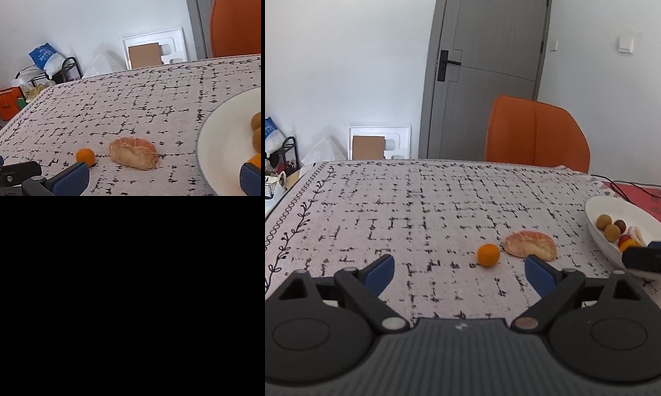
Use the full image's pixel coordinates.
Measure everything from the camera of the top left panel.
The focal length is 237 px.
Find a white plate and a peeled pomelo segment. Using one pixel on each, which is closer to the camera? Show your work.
White plate: at (223, 183), depth ≈ 18.9 cm
Peeled pomelo segment: at (133, 153), depth ≈ 26.9 cm
Depths: 18.9 < 26.9
Closer: white plate
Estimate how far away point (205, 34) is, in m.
1.62
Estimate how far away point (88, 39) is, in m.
1.80
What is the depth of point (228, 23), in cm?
63.3
